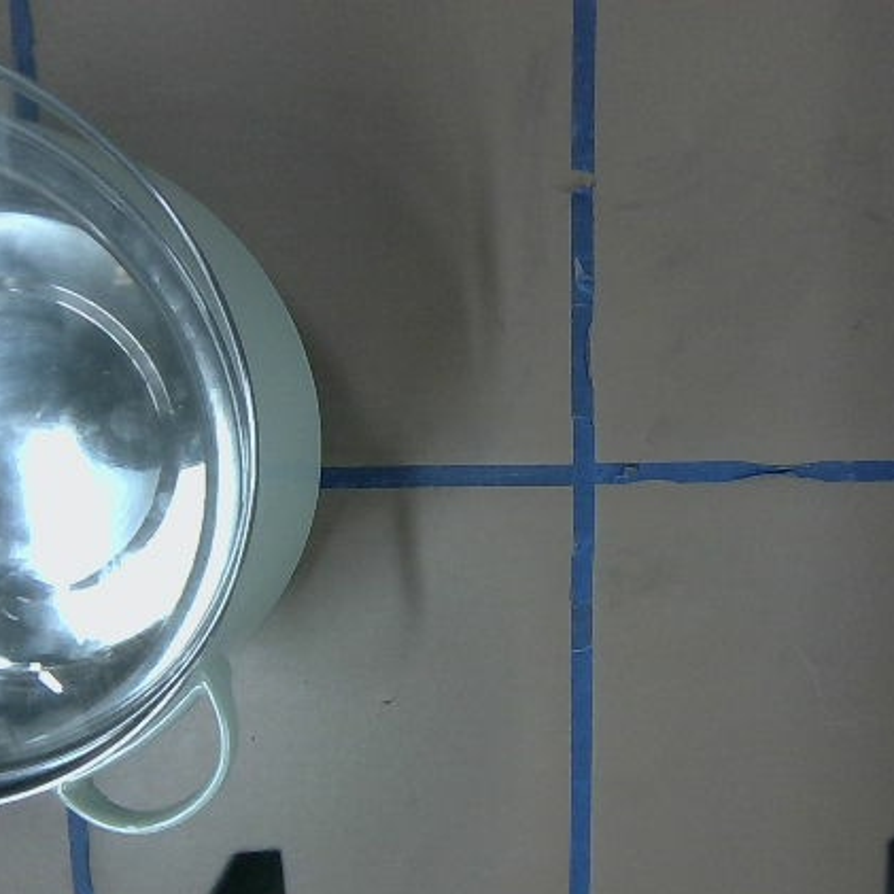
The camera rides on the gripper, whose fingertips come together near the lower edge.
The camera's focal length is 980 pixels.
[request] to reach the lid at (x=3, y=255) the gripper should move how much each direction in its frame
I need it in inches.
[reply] 8.1 in to the left, 5.3 in up and 9.2 in forward
